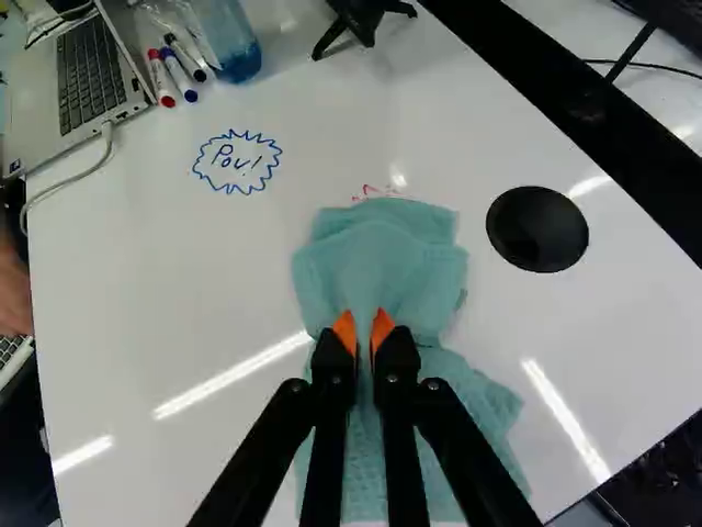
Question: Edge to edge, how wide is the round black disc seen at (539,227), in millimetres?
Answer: 92 millimetres

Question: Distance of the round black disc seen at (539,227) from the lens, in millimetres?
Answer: 245 millimetres

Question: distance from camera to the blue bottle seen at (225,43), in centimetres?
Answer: 30.4 centimetres

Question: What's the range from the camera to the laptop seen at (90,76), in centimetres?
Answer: 36.9 centimetres

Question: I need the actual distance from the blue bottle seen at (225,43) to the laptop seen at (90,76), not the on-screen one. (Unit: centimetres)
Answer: 25.0 centimetres

